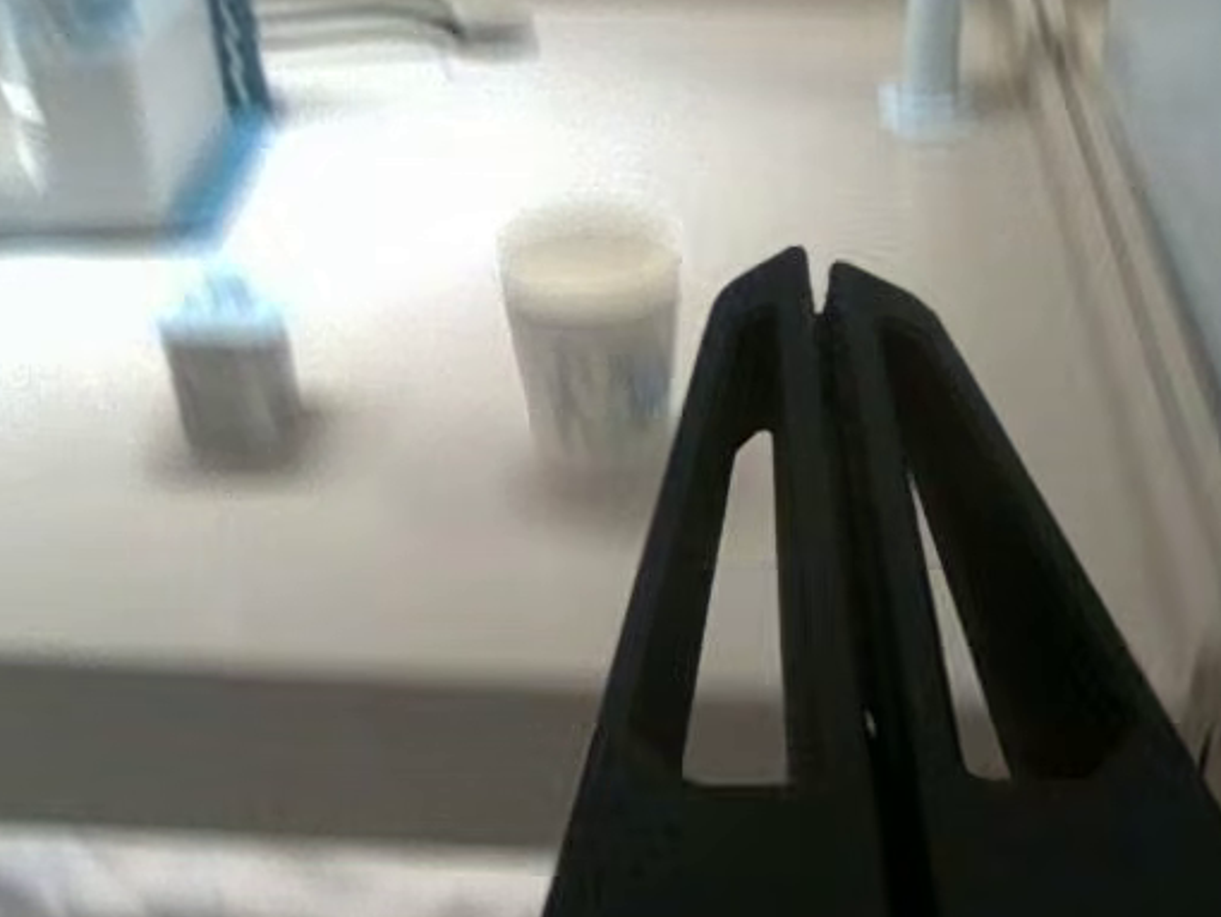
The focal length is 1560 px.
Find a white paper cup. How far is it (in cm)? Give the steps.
Location: (592, 254)
Edges: (590, 202), (590, 468)
Apparent size = 468 - 202 = 266 px
Actual size: about 10.1 cm
Distance from the camera = focal length * actual size / apparent size = 1560 * 10.1 / 266 = 59.2 cm
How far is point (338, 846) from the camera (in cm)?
56.7
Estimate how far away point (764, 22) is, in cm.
103.8
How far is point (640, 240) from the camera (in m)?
0.579
